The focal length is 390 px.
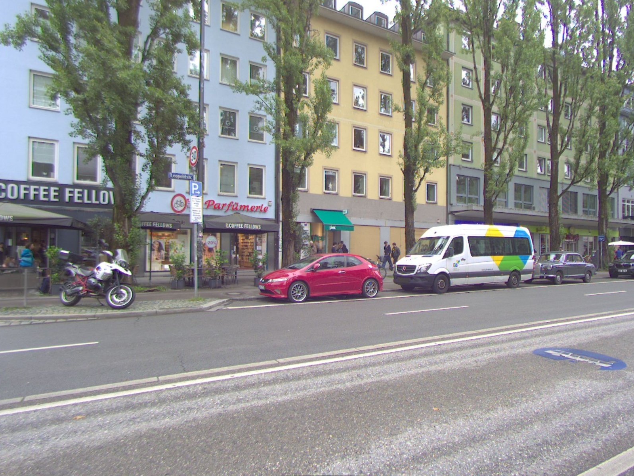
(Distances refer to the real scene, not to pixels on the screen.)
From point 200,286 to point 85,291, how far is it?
4.72m

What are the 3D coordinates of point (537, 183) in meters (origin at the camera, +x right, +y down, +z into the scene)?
(20.70, -4.93, 36.00)

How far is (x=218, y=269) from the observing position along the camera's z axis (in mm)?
15893

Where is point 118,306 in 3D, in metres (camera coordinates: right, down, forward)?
(-4.75, 1.57, 9.47)

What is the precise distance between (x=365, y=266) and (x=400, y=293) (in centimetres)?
147

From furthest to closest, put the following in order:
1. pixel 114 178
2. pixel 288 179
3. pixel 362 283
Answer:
pixel 288 179
pixel 114 178
pixel 362 283

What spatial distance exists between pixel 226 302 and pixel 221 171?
12.8 metres

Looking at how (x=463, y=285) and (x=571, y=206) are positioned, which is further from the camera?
(x=571, y=206)

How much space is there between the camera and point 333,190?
2549cm

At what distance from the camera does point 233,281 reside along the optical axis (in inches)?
646

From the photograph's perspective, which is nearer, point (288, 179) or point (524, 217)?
point (288, 179)

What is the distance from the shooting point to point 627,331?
6.20m

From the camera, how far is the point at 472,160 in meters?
32.0

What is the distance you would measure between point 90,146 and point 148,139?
1.94m

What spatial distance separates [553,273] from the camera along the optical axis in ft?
59.8

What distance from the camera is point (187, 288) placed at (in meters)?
13.8

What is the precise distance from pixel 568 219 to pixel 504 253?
2757 cm

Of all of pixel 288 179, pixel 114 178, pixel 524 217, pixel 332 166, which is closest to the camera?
pixel 114 178

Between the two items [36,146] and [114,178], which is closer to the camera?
[114,178]

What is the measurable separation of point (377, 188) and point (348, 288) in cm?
1584

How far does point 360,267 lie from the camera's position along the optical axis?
12.8 meters

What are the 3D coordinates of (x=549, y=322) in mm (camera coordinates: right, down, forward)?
(4230, 1474, 6987)

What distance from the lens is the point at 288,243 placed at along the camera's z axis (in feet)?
56.5
